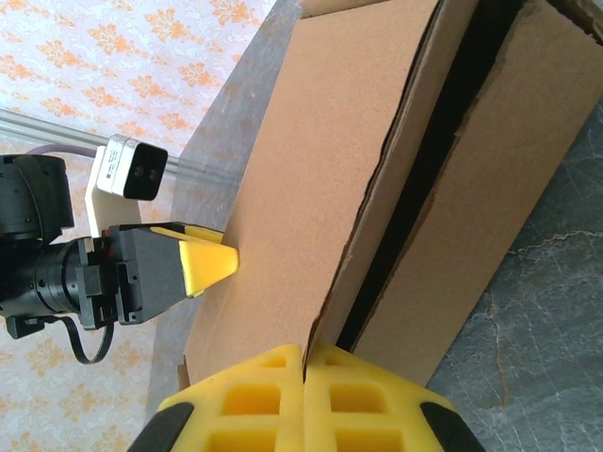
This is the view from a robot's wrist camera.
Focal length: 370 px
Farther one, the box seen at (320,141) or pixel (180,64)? Pixel (180,64)
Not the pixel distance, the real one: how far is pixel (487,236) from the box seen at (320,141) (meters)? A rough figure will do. About 0.08 meters
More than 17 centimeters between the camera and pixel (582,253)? Nope
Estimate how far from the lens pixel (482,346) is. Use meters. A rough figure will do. About 0.14 meters
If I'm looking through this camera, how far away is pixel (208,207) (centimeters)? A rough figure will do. About 50 centimeters
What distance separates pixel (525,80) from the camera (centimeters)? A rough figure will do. About 10 centimeters
